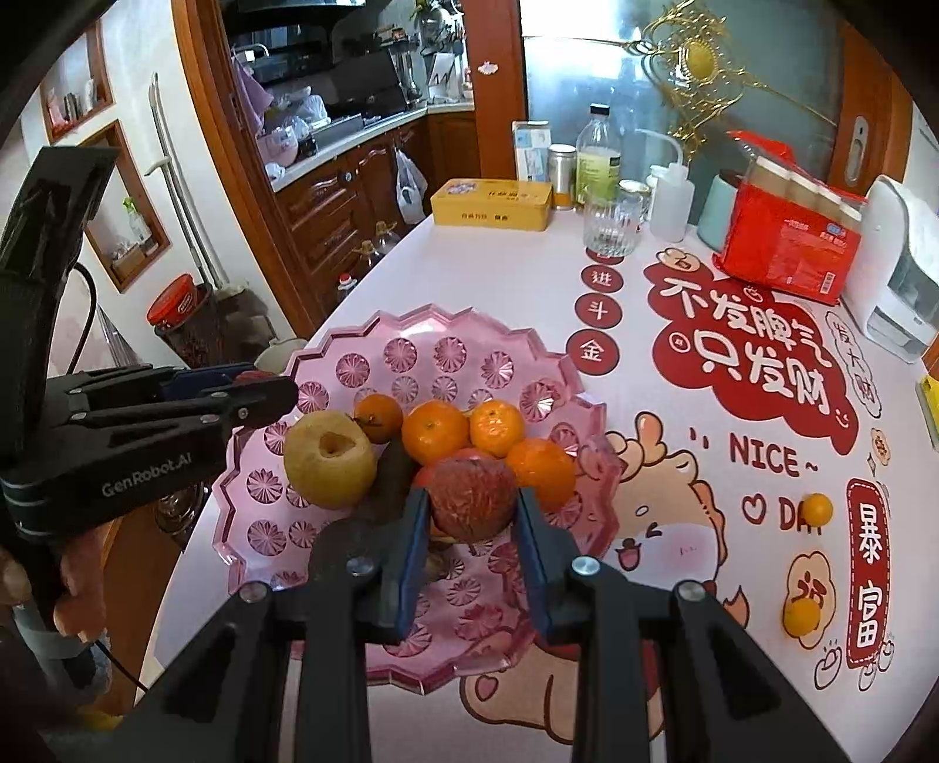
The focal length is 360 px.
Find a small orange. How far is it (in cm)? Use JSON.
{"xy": [435, 430], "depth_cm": 23.0}
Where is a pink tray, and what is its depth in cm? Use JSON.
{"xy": [464, 358], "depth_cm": 29.1}
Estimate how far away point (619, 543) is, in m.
0.233
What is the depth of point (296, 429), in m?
0.227
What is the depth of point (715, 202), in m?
0.404
